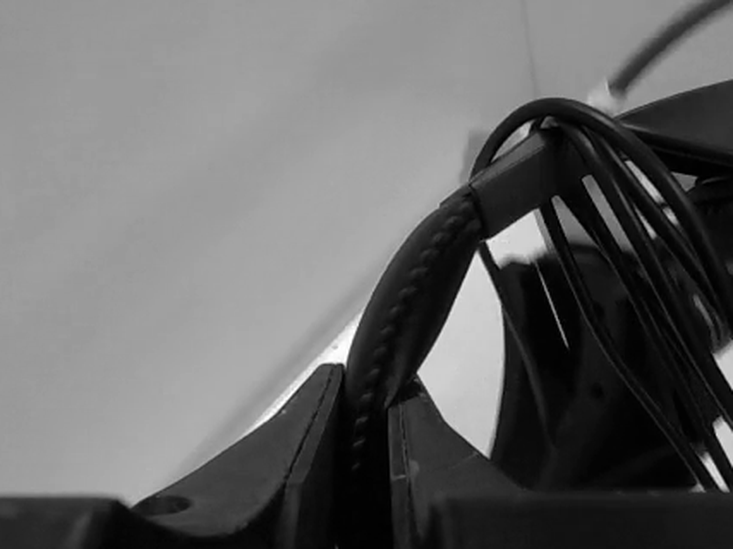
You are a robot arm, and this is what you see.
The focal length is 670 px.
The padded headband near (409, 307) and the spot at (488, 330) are 25.8 in apart.
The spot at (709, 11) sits 26.8 in from the camera.
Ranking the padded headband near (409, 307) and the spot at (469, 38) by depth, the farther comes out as the spot at (469, 38).
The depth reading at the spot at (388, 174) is 31.0 in.
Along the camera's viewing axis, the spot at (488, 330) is 29.8 in out.
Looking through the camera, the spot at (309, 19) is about 25.0 in away.
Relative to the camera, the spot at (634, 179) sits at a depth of 4.6 in.
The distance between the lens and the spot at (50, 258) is 21.7 in.
